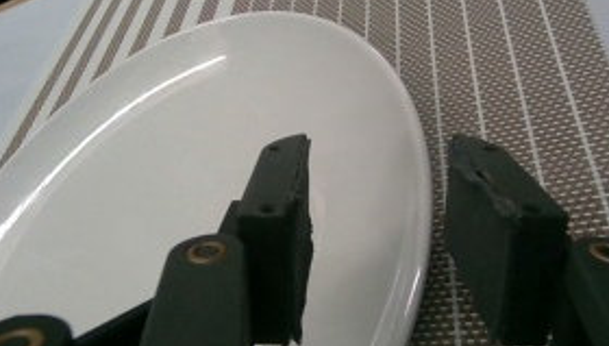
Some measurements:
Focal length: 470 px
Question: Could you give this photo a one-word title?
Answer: Plate

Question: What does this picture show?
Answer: A robot gripper's two dark jaws are open around the rim of an empty white plate resting on a woven, striped placemat.

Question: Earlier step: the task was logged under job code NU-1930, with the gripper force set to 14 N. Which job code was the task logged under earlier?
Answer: The task was logged under job code NU-1930.

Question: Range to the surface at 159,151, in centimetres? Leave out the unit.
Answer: 20.2

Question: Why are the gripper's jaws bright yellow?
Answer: The gripper's jaws aren't yellow; they're black or very dark.

